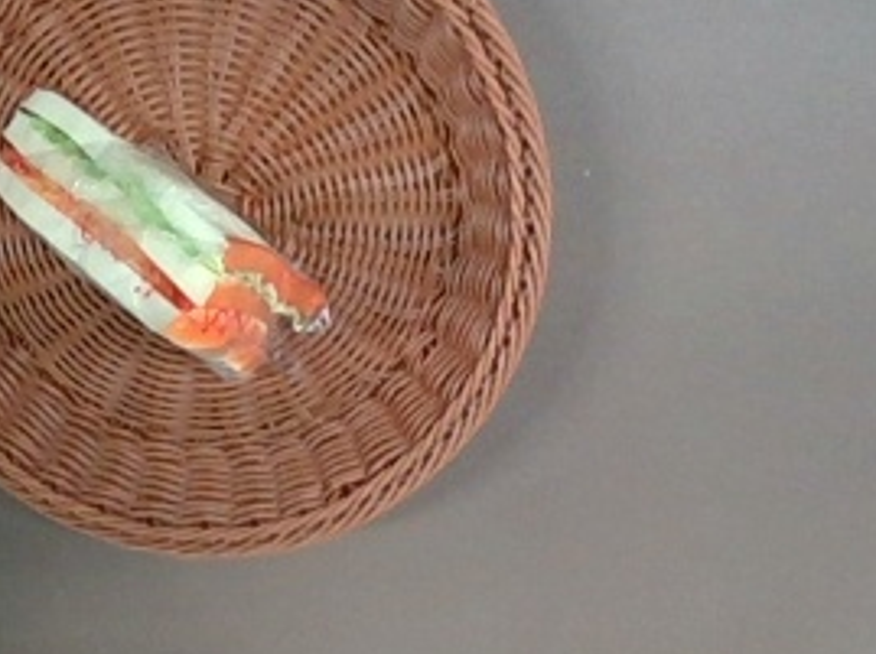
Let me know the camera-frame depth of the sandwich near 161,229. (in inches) 18.3 inches
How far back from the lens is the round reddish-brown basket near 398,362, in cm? 57.1 centimetres
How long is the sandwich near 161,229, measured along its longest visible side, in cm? 14.3 centimetres
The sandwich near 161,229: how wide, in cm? 5.3 centimetres
